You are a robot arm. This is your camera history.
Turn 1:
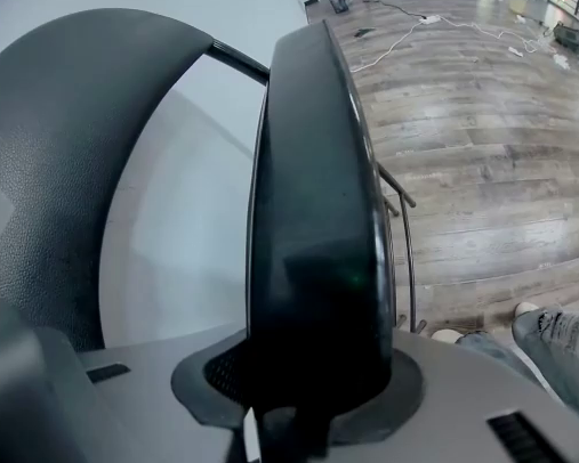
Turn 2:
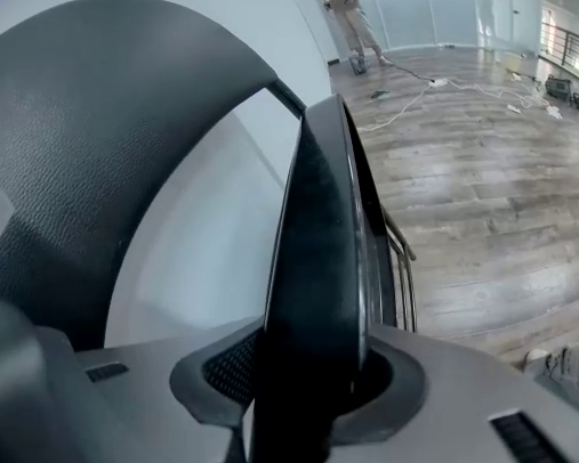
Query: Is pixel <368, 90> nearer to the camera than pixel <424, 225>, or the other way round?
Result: pixel <424, 225>
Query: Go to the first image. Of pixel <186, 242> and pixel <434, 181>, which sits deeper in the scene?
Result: pixel <434, 181>
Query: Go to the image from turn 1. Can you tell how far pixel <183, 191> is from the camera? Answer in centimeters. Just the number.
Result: 18.6
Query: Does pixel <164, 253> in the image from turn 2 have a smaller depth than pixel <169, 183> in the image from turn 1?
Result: yes
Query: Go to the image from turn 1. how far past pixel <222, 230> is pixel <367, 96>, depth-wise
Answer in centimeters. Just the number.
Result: 53.9
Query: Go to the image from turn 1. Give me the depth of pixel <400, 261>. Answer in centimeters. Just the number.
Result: 58.0
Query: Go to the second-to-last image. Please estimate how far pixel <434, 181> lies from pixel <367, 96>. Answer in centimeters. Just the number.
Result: 62.4
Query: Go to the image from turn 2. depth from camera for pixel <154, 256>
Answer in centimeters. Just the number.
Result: 11.5
